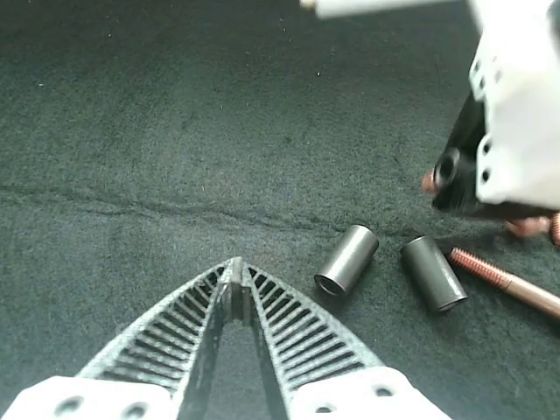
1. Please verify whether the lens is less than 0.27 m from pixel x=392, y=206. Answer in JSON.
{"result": true}
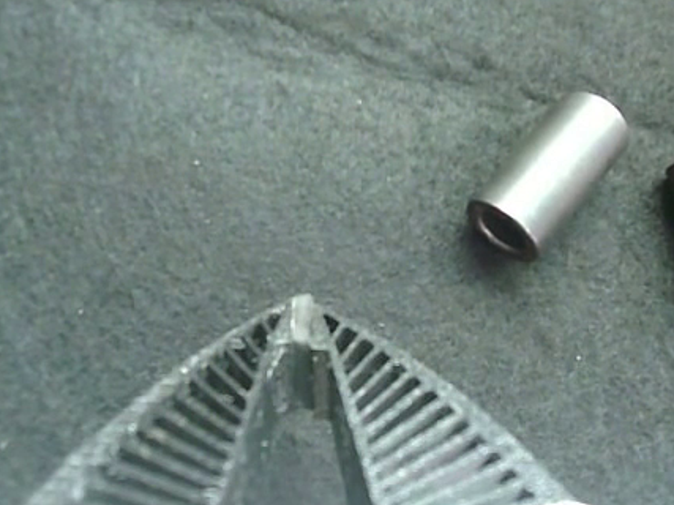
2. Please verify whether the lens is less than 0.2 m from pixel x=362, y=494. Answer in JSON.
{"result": true}
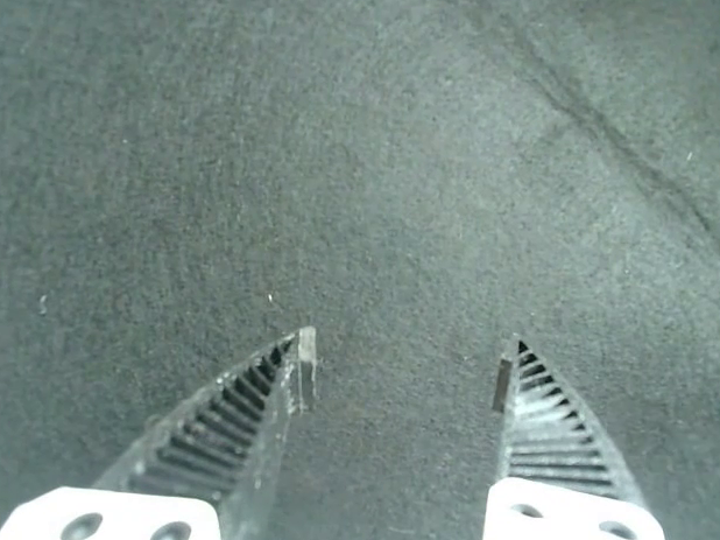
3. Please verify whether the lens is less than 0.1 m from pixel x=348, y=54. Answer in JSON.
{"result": false}
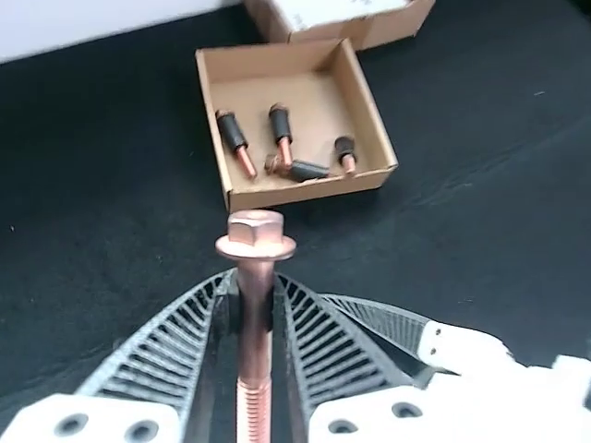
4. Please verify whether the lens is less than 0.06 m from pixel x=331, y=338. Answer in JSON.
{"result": false}
